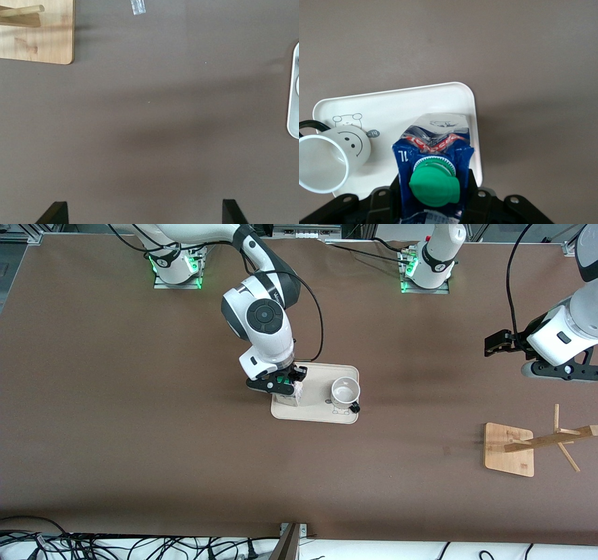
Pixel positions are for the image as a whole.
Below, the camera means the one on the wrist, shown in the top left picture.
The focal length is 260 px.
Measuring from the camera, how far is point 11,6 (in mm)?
515

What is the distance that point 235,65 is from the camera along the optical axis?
52.9 cm

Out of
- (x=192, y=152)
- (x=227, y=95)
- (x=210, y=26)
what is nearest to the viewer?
(x=210, y=26)

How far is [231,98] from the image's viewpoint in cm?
54.8

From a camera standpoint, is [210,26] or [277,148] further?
[277,148]

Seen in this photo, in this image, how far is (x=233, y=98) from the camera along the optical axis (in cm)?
54.8

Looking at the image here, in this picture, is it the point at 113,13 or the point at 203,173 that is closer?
the point at 113,13

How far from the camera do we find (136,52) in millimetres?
535

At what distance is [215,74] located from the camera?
0.536 m

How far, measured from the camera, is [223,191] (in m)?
0.606

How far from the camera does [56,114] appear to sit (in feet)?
1.902

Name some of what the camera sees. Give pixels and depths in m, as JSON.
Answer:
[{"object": "small white scrap", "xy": [138, 6], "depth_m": 0.511}]

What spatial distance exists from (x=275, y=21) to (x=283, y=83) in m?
0.128

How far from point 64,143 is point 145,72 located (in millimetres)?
243

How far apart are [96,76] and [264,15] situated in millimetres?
362

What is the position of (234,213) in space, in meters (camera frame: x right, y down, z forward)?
(0.043, 0.051, 0.129)

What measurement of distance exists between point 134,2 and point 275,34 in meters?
0.288

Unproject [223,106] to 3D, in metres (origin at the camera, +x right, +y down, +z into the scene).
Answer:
(0.159, -0.011, 0.554)
